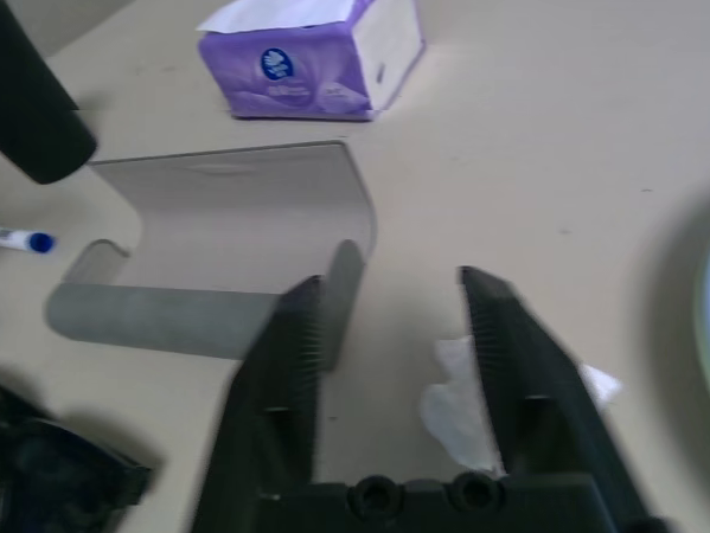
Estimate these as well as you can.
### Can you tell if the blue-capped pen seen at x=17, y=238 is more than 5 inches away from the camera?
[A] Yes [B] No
A

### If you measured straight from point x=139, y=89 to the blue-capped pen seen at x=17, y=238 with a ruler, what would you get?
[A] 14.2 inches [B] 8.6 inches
B

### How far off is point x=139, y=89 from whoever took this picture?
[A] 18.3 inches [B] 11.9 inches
A

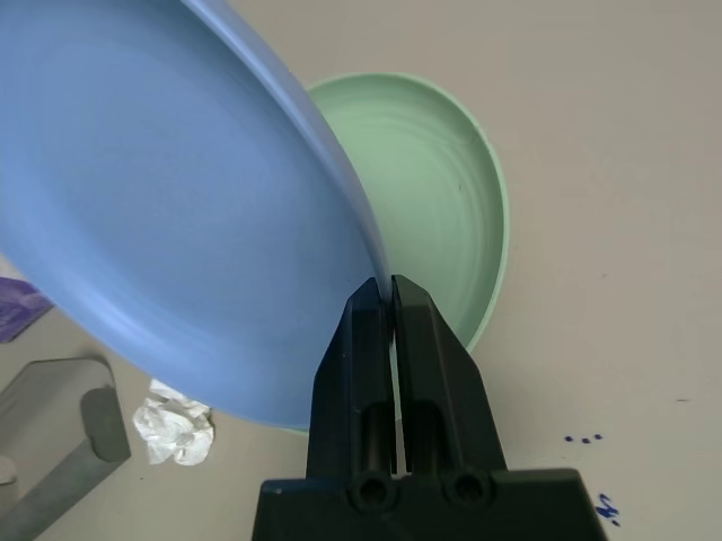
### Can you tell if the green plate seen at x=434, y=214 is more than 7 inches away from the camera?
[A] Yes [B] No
A

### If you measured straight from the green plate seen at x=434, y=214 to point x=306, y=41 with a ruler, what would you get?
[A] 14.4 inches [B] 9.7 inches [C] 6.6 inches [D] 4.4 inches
C

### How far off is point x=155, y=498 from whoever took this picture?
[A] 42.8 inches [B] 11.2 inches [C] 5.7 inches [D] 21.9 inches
B

